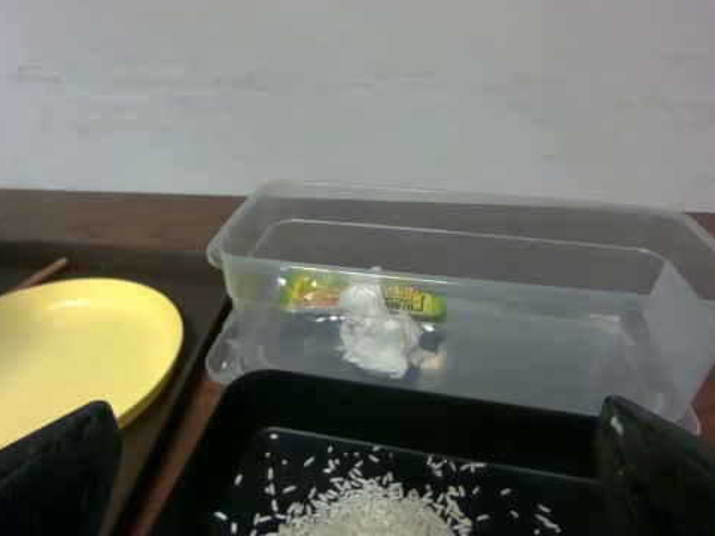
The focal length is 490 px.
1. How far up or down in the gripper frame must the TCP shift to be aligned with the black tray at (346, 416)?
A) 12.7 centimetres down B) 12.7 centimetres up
A
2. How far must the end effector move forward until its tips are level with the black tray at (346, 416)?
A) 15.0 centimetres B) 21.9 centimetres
A
